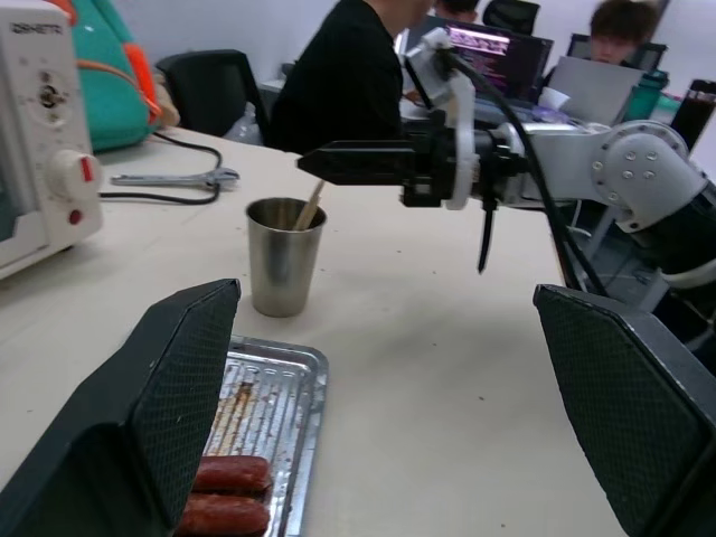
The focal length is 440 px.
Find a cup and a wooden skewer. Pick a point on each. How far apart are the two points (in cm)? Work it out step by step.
Cup: at (282, 254), depth ≈ 32.1 cm
Wooden skewer: at (309, 209), depth ≈ 33.8 cm
Gap across the image ≈ 3.9 cm
Depth gap = 33.8 − 32.1 = 1.7 cm
Straight-line distance = √(gap across the image² + depth gap²) = √(3.9² + 1.7²) = 4.3 cm
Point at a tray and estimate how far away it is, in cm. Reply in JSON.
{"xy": [272, 399], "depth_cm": 28.0}
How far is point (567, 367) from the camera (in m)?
0.09
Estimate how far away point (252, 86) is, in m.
1.06
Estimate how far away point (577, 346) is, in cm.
8.4
